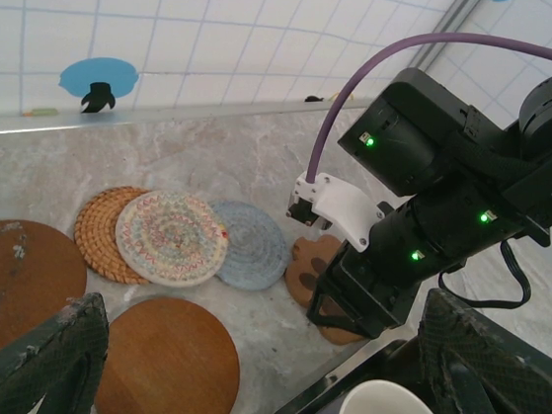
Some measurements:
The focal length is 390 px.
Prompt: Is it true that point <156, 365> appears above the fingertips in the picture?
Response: No.

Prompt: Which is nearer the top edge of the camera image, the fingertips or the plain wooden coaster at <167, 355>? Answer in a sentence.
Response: The fingertips are closer to the top edge than the plain wooden coaster at <167, 355>.

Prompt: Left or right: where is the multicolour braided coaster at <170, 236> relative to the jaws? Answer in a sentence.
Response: Measured against the claw, the multicolour braided coaster at <170, 236> lies left.

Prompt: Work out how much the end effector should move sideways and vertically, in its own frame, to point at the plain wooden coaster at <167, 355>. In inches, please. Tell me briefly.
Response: Move 2.8 inches left and 7.1 inches down.

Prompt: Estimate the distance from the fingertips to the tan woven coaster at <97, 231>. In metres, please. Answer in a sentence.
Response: Distance from the claw tips to the tan woven coaster at <97, 231> is estimated at 0.289 metres.

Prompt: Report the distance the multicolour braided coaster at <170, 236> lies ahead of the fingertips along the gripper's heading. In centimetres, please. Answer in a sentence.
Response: Along the gripper's pointing direction, the multicolour braided coaster at <170, 236> lies ahead of the fingertips by 22.7 centimetres.

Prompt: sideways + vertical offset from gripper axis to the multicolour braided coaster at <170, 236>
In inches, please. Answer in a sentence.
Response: It's 3.3 inches left and 5.6 inches down in the gripper's frame.

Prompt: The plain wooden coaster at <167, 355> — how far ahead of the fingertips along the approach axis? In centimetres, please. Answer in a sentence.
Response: Projected onto the approach axis, the distance from the fingertips to the plain wooden coaster at <167, 355> comes to 12.7 centimetres.

